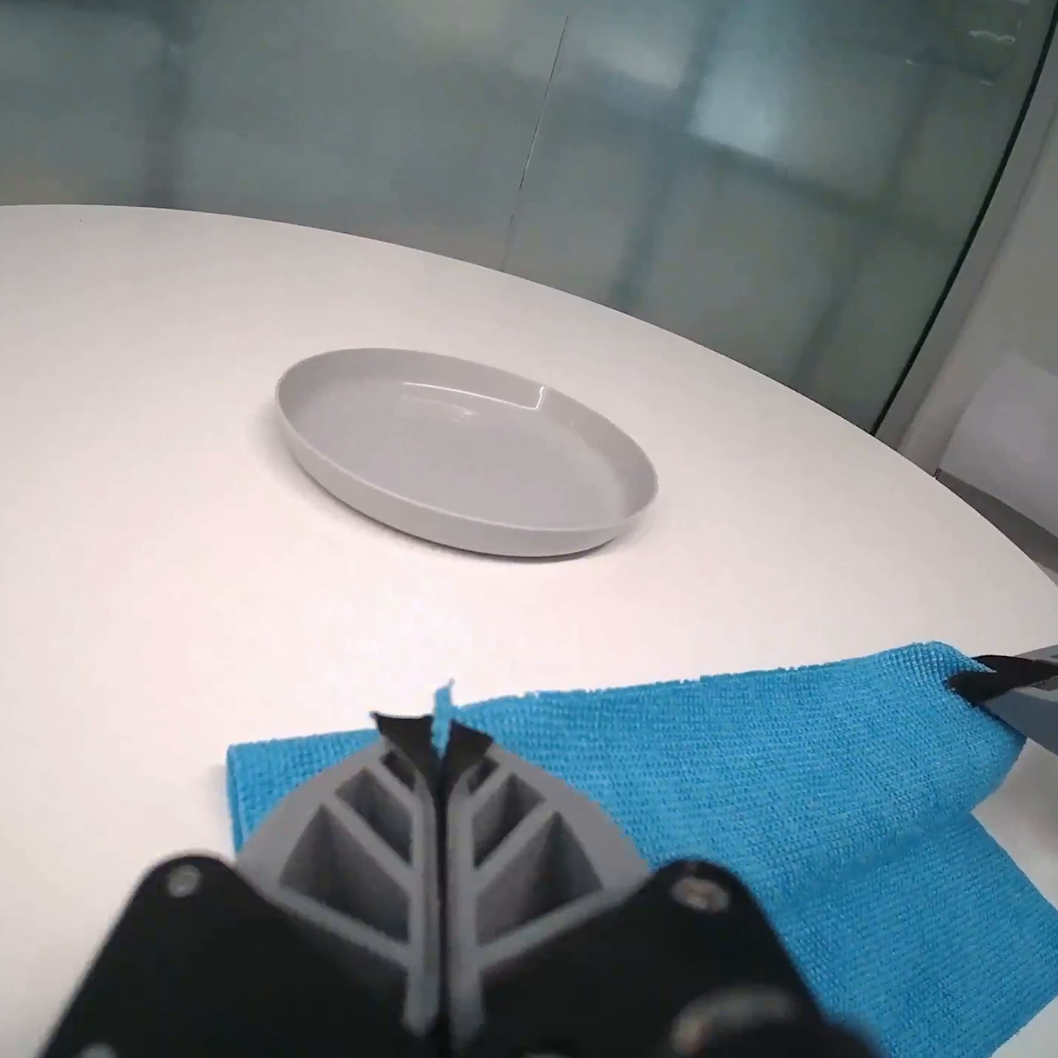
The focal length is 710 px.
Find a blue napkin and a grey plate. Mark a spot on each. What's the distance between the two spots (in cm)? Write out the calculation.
Blue napkin: at (829, 783), depth ≈ 18.1 cm
Grey plate: at (471, 455), depth ≈ 35.4 cm
Difference across the image ≈ 14.1 cm
Depth difference = 35.4 − 18.1 = 17.3 cm
Distance = √(difference across the image² + depth difference²) = √(14.1² + 17.3²) = 22.3 cm
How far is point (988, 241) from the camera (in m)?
1.530
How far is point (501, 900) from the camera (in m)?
0.083
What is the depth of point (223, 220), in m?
0.692
